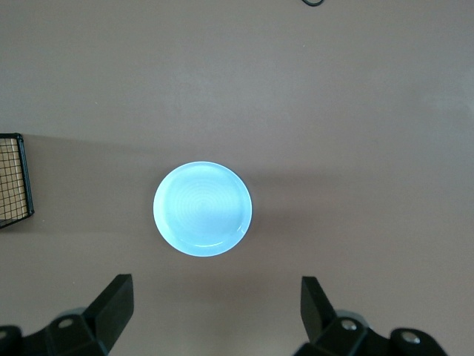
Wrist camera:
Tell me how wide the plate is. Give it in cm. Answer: 18.6 cm
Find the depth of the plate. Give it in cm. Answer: 55.6 cm
